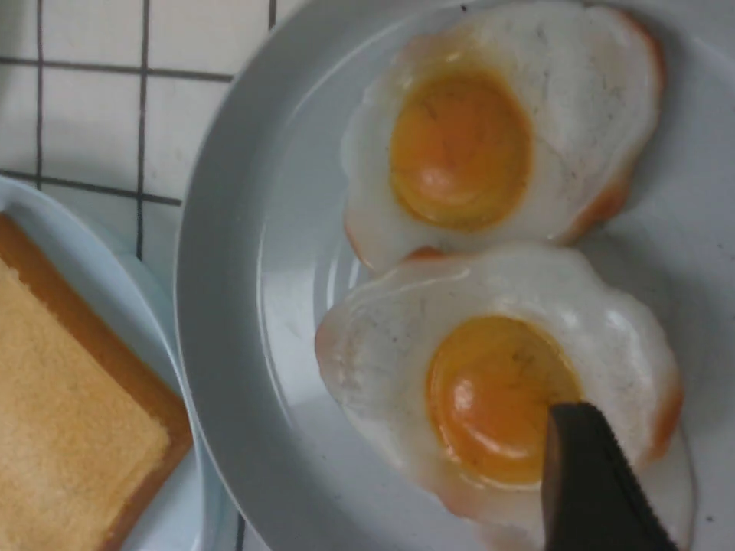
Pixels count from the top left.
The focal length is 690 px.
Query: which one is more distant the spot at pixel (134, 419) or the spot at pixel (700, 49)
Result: the spot at pixel (134, 419)
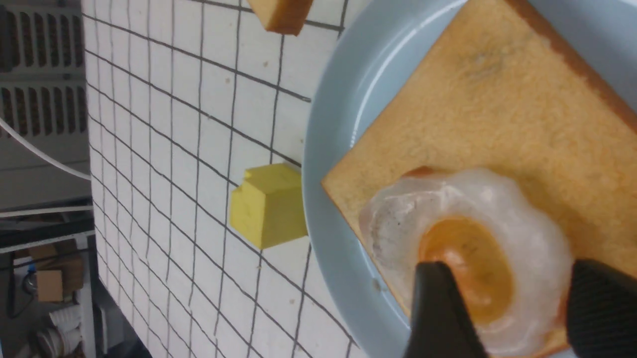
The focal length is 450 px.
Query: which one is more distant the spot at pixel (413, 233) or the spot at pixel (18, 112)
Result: the spot at pixel (18, 112)
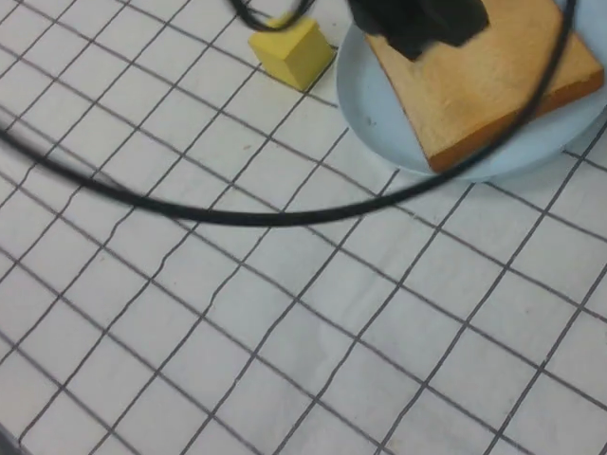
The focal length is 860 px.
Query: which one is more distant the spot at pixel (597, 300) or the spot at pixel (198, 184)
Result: the spot at pixel (198, 184)
